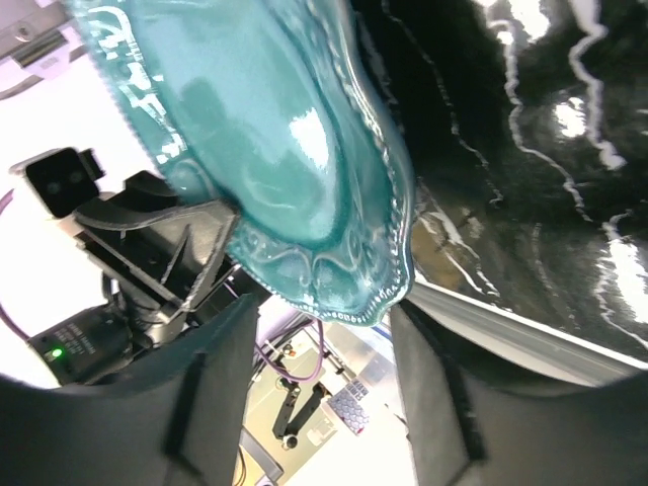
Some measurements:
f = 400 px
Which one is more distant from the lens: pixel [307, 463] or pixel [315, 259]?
Pixel [307, 463].

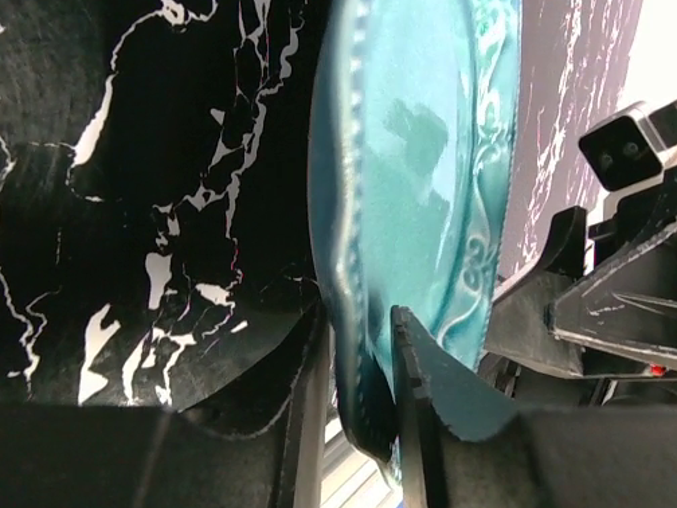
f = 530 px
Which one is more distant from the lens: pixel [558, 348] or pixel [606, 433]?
Pixel [558, 348].

